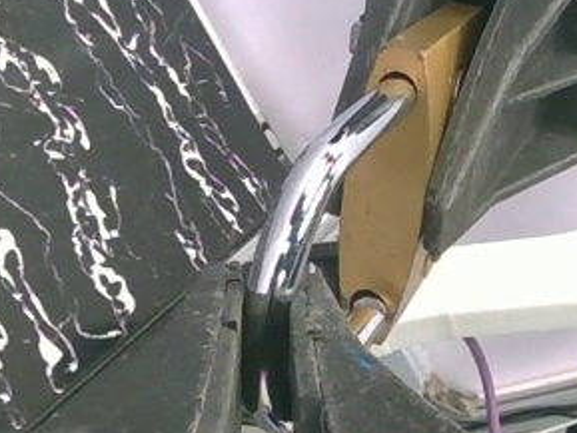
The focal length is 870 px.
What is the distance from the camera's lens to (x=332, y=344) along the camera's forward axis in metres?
0.11

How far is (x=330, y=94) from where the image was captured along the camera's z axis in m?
0.85

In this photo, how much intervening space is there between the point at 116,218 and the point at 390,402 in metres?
0.57

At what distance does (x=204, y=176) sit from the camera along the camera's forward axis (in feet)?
2.43

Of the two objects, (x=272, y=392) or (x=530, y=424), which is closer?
(x=272, y=392)

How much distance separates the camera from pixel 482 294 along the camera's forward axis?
1.779 ft

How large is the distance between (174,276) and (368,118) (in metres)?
0.52

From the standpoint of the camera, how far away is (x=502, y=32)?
0.18 m

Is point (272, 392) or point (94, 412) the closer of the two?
point (94, 412)

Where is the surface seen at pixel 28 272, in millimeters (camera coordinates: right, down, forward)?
(-170, 36, 564)

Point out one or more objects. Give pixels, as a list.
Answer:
- shackle [326, 178]

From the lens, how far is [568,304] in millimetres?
528

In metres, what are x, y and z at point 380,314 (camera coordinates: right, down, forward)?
(0.019, 0.020, 0.180)

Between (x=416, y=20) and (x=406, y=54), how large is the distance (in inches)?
0.99

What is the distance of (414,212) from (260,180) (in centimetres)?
63.3

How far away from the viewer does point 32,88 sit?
0.62 metres

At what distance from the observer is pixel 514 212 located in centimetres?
82.0
